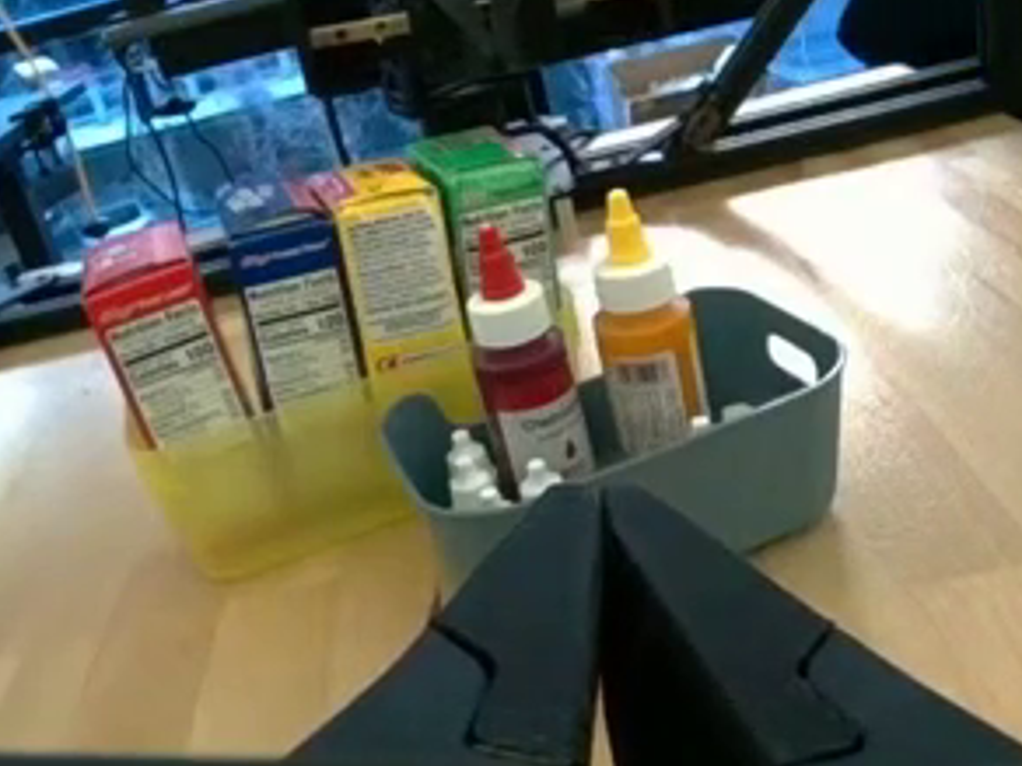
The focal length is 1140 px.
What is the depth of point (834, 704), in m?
0.06
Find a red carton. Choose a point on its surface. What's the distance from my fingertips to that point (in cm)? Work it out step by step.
Where the fingertips would meet: pixel (588, 534), depth ≈ 11.0 cm
Red carton: pixel (148, 313), depth ≈ 42.3 cm
Ahead = object depth - fingertip depth = 42.3 - 11.0 = 31.3 cm
Right of the fingertips ≈ -13.5 cm
Down from the fingertips ≈ -2.8 cm
Straight-line distance = √(ahead² + right² + down²) = √(31.3² + (-13.5)² + (-2.8)²) = 34.2 cm
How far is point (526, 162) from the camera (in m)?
0.43
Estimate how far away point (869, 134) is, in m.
0.76
